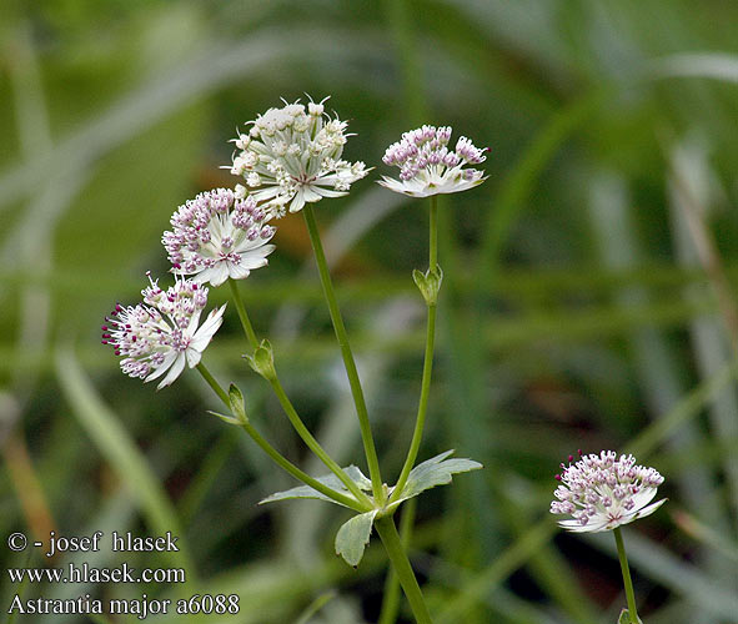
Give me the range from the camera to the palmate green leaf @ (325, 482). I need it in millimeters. That's 292 mm.
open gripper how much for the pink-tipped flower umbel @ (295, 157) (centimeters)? Maybe 2.9 cm.
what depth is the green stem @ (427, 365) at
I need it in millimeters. I'd say 266 mm.
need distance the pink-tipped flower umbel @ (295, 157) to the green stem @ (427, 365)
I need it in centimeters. The distance is about 5.5 cm.
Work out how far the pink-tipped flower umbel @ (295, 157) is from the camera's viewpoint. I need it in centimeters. 28.3 cm, roughly.
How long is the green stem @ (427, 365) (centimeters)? Maybe 6.4 cm.
